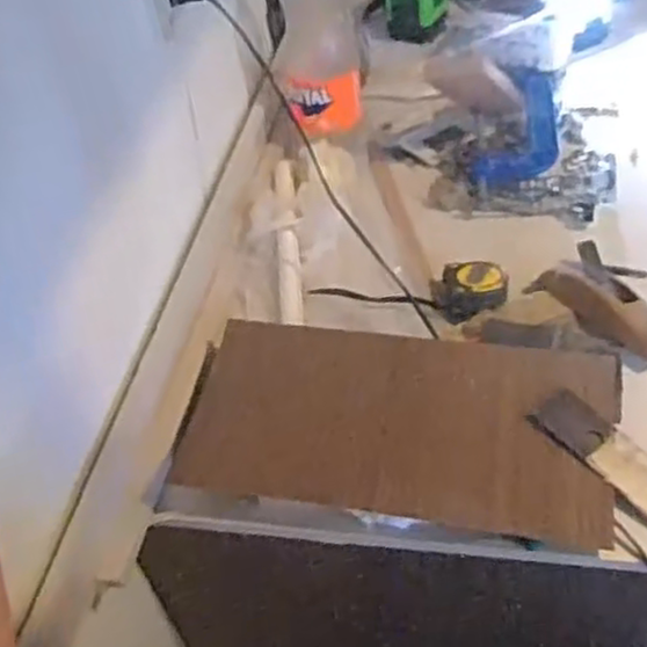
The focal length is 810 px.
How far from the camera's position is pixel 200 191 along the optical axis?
95.4 cm

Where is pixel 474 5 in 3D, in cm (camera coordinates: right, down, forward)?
(23.2, -48.4, 128.1)

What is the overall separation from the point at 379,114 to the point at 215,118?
29.0 centimetres

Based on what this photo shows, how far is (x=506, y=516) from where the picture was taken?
0.707 metres

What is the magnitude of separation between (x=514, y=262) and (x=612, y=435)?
0.276m

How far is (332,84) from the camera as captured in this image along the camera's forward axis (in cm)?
105.9

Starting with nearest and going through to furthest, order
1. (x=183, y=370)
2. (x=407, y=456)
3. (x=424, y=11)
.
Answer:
(x=407, y=456) → (x=183, y=370) → (x=424, y=11)

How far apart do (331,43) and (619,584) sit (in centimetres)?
72.4

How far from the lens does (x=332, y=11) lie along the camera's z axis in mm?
1038

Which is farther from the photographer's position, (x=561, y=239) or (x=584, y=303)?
(x=561, y=239)

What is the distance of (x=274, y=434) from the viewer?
30.16 inches

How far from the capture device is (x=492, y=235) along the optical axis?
0.978m

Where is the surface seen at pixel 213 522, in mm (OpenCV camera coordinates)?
(-99, 180, 729)

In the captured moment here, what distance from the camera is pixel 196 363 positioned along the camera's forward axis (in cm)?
86.4

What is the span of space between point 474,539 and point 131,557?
1.008 feet

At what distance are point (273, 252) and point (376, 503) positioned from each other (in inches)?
15.27

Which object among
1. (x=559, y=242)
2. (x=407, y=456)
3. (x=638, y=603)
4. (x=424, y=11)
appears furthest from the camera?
(x=424, y=11)

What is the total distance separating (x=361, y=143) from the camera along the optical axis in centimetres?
115.2

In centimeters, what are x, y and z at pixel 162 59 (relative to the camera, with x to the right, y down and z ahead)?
(-16.1, -26.4, 85.0)

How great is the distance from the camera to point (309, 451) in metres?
0.760

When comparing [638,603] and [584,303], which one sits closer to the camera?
[638,603]

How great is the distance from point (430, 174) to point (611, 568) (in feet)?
1.965

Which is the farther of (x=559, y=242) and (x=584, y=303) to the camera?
(x=559, y=242)
